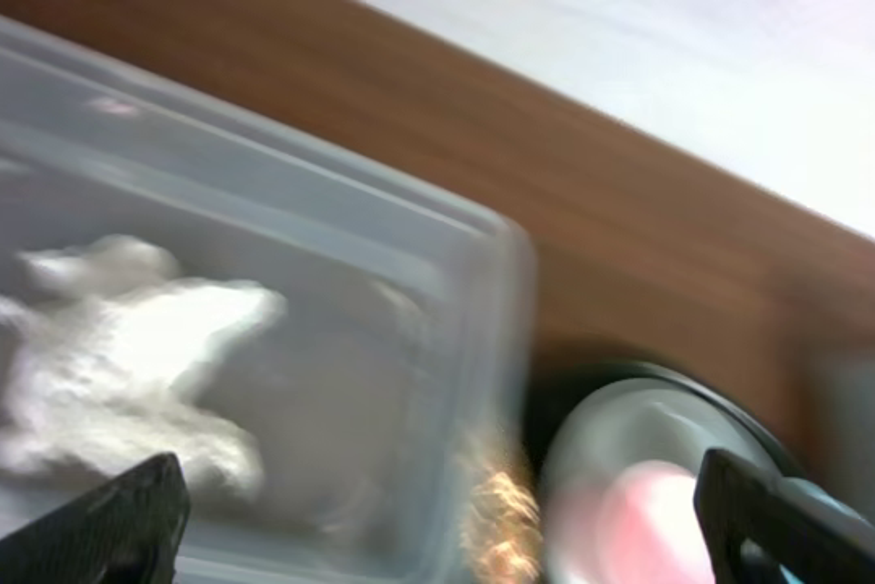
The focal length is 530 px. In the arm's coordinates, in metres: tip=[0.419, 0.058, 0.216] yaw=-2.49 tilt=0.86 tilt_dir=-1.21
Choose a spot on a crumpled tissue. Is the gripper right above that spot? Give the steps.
Crumpled tissue: pixel (119, 364)
Spot straight below the gripper: (315, 483)
Error right in the image ≈ -0.099 m
Error up in the image ≈ 0.050 m
Image right, in the arm's axes = (cos(yaw), sin(yaw)) = (cos(-2.49), sin(-2.49)) = (-0.795, -0.606)
Image up, in the arm's axes = (-sin(yaw), cos(yaw)) = (0.606, -0.795)
Move = error right · image right + error up · image up = -0.099 · (-0.795, -0.606) + 0.050 · (0.606, -0.795) = (0.109, 0.020) m
Goal = tip + move = (0.419, 0.058) + (0.109, 0.020) = (0.528, 0.078) m
Distance to move = √(0.109² + 0.020²) = 0.111 m
Lined up (within 0.02 m)? 0.111 ≥ 0.02, so no
